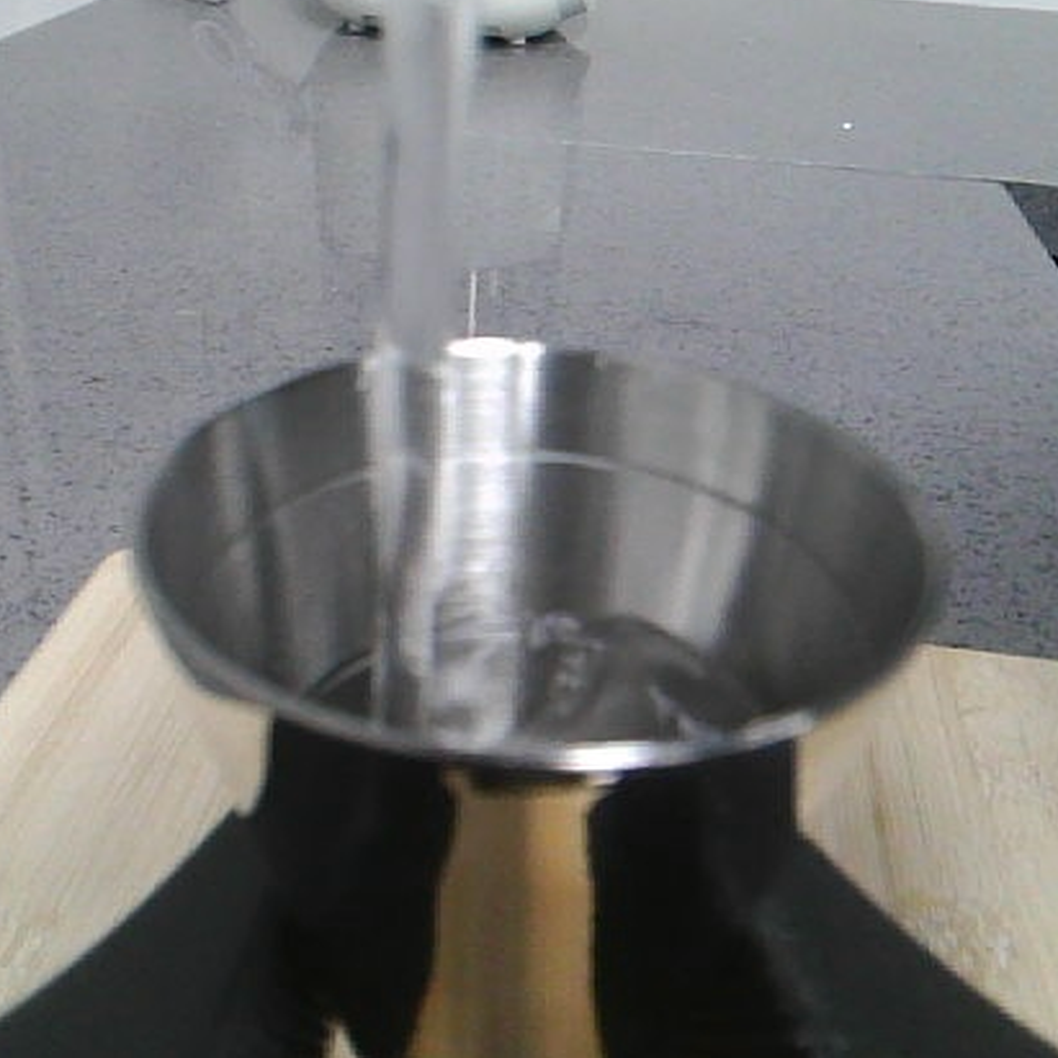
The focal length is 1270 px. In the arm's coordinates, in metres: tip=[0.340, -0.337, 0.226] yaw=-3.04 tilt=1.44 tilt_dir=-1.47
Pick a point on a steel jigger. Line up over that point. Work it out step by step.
Steel jigger: pixel (544, 557)
Spot straight below the gripper: (501, 803)
Gap right in the picture ≈ 0.002 m
Gap up in the picture ≈ -0.006 m (as if seen from straight overhead; perspective puts the point's pixel above the landing spot)
Picture right, in the arm's axes = (cos(yaw), sin(yaw)) = (cos(-3.04), sin(-3.04)) = (-0.995, -0.101)
Picture up, in the arm's axes = (-sin(yaw), cos(yaw)) = (0.101, -0.995)
Move = gap right × picture right + gap up × picture up = 0.002 × (-0.995, -0.101) + (-0.006) × (0.101, -0.995) = (-0.003, 0.006) m
New position = tip + move = (0.340, -0.337) + (-0.003, 0.006) = (0.337, -0.331) m
Distance to move = √((-0.003)² + 0.006²) = 0.007 m
Lined up already (within 0.02 m)? 0.007 < 0.02, so yes
